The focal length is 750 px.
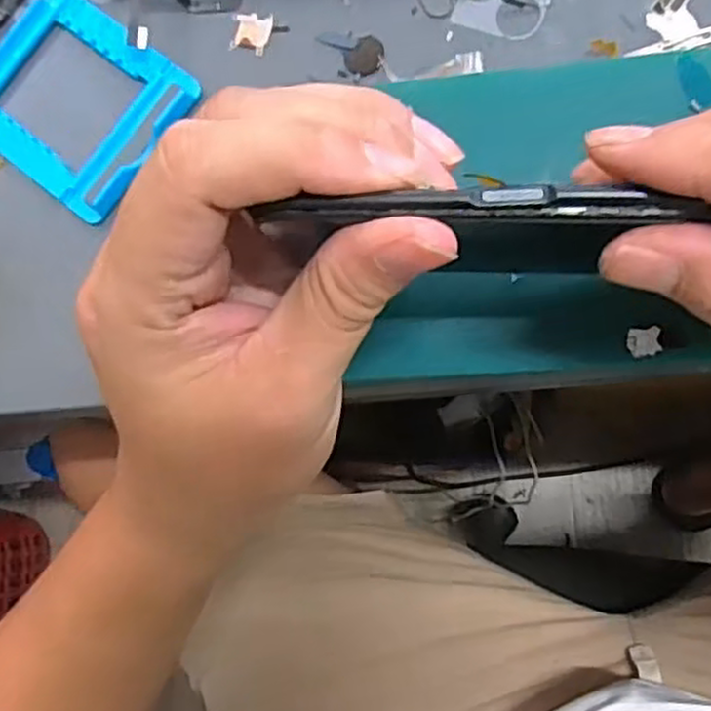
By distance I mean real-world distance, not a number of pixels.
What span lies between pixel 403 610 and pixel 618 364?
0.880 ft

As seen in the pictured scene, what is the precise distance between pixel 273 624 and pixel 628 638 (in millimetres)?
228

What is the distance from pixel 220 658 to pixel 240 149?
1.320 feet

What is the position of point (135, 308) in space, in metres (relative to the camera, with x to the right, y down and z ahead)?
(-0.053, -0.011, 0.185)

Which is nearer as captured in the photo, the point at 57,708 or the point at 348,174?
the point at 348,174

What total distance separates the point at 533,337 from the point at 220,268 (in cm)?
11.4

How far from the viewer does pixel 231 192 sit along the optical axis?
0.169 metres

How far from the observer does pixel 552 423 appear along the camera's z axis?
91.4 centimetres

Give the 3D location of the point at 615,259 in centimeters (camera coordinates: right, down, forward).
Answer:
(6.1, -2.2, 17.5)

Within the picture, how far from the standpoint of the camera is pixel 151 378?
196mm

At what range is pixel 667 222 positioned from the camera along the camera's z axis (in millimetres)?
171

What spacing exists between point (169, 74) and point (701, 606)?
458 millimetres

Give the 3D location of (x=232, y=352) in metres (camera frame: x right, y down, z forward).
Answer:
(-0.032, -0.001, 0.201)

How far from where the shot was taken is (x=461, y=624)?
0.459m

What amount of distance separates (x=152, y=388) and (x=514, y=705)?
0.353 metres

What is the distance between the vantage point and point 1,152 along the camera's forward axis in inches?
12.32

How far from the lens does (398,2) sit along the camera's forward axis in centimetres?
29.5

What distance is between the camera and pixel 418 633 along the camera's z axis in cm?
45.5

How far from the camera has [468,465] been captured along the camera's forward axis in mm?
790
